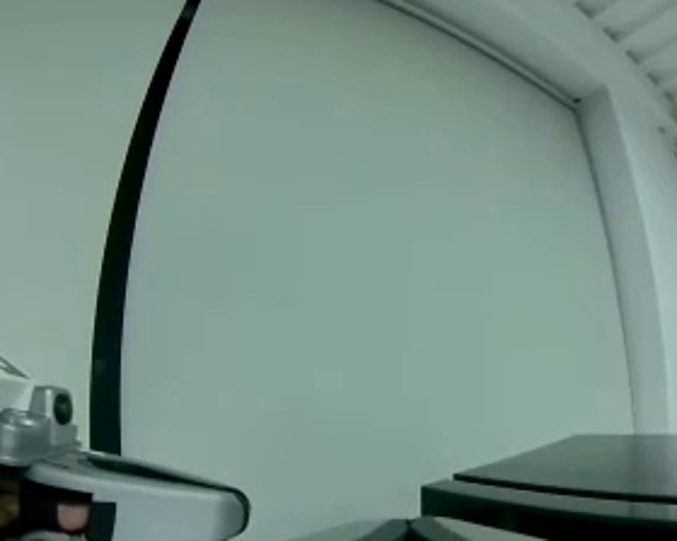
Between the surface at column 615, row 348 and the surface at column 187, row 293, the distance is 60in.
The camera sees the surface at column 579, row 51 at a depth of 56in.
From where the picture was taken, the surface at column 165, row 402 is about 29in away.
